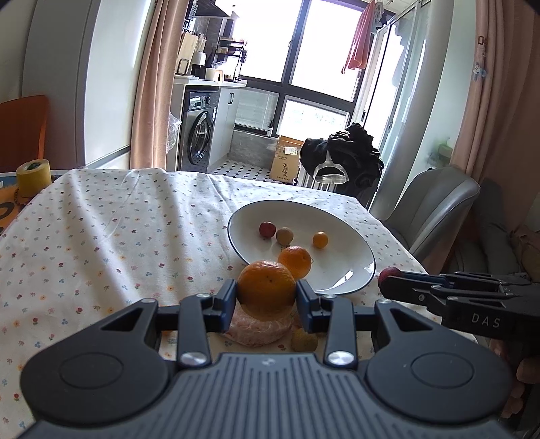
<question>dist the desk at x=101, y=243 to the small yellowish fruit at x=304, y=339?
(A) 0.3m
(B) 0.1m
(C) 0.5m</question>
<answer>A</answer>
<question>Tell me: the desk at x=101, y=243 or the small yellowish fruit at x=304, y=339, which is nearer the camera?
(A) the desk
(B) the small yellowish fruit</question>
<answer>B</answer>
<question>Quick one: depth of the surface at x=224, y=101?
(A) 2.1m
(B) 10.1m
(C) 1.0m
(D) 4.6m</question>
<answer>A</answer>
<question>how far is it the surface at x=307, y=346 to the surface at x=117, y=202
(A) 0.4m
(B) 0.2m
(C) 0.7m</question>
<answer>A</answer>
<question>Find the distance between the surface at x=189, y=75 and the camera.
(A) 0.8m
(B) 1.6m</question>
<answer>B</answer>
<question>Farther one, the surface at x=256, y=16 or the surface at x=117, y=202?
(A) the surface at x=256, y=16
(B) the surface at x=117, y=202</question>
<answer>A</answer>
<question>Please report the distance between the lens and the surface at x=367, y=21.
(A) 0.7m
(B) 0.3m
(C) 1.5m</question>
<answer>C</answer>
